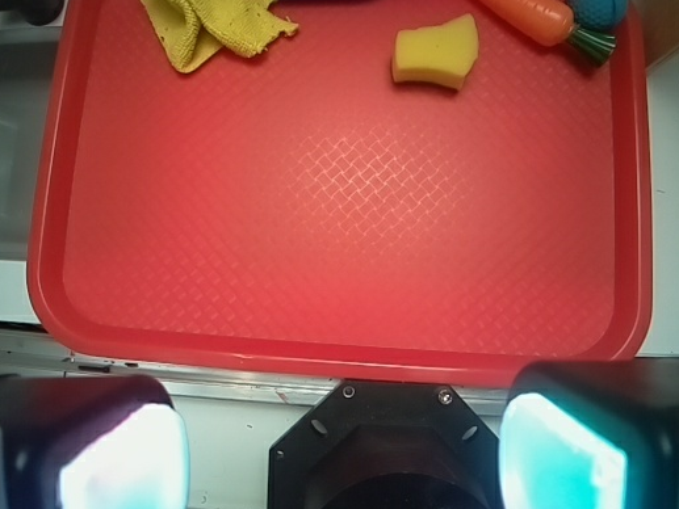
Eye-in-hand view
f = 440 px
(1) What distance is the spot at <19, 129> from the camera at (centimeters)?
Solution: 31.4 cm.
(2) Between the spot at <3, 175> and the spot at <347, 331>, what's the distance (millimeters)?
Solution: 288 mm.
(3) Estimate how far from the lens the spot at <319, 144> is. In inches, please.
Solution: 11.7 in.
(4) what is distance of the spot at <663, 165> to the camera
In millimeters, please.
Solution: 305 mm.
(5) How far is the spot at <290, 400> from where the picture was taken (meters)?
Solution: 0.291 m.
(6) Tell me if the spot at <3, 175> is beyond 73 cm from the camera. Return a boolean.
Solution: False
